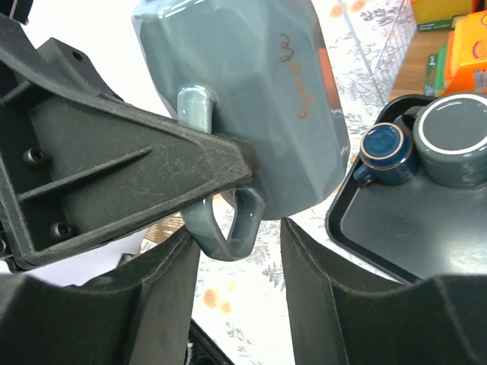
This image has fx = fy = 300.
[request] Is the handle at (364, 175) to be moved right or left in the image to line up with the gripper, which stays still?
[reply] left
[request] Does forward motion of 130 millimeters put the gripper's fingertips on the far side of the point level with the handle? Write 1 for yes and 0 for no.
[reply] 0
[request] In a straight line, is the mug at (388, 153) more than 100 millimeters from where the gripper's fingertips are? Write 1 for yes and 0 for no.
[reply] 1
